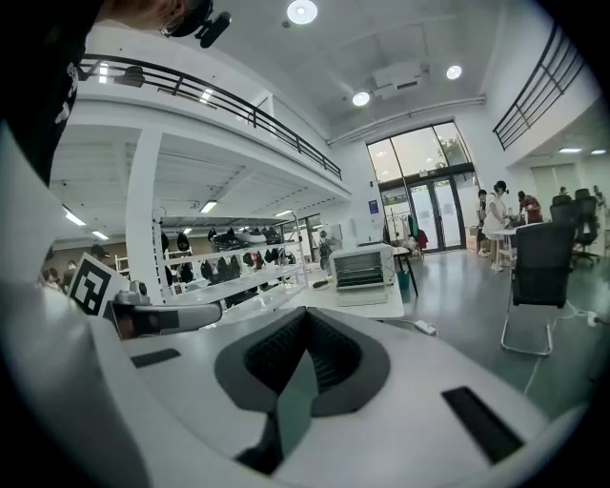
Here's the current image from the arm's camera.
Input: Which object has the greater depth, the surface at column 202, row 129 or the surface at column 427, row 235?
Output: Probably the surface at column 427, row 235.
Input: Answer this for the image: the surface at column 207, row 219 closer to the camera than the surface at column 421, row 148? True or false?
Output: true
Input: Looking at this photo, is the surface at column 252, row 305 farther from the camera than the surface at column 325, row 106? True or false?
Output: false
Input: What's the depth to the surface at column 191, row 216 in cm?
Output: Estimated at 129 cm.
